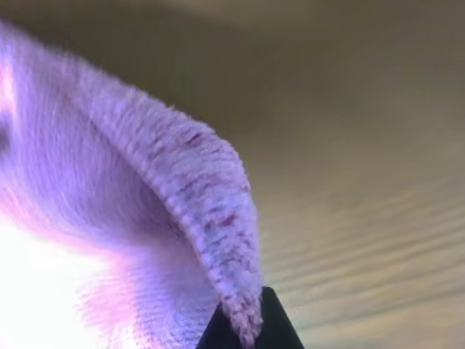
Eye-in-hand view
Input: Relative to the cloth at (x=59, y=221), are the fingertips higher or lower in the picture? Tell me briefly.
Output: In the picture, the fingertips appear lower than the cloth at (x=59, y=221).
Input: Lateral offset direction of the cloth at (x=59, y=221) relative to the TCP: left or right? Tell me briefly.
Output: The cloth at (x=59, y=221) is positioned to the gripper's left.
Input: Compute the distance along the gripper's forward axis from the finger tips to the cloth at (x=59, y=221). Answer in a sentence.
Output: For the fingertips to be even with the cloth at (x=59, y=221), the arm must advance 0.076 m.
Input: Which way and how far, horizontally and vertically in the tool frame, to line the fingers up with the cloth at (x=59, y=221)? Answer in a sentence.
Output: It's 0.081 m to the left and 0.020 m down in the gripper's frame.
